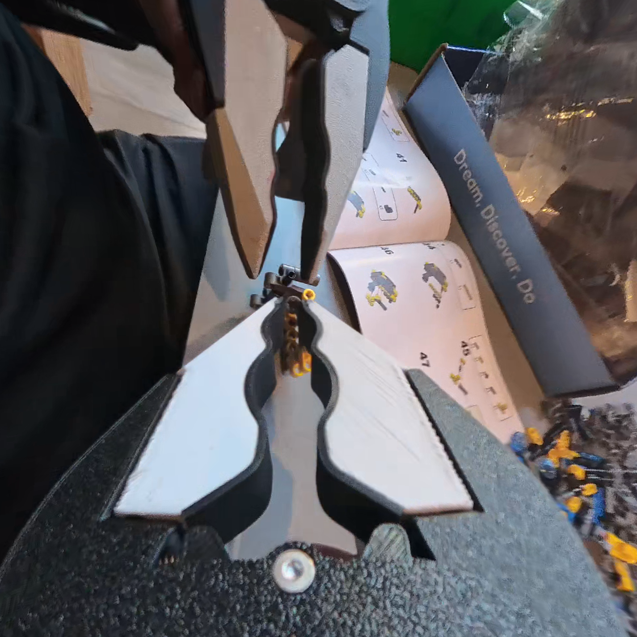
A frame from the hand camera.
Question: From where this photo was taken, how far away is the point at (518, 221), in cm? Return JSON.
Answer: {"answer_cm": 31.4}

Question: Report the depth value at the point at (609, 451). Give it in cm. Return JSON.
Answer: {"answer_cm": 32.8}

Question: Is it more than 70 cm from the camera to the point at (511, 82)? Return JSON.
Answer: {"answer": false}

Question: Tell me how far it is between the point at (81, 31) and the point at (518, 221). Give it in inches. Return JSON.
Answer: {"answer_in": 15.3}

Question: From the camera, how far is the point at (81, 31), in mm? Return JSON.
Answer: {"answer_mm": 297}

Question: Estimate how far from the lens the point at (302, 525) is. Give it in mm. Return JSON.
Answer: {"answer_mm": 203}

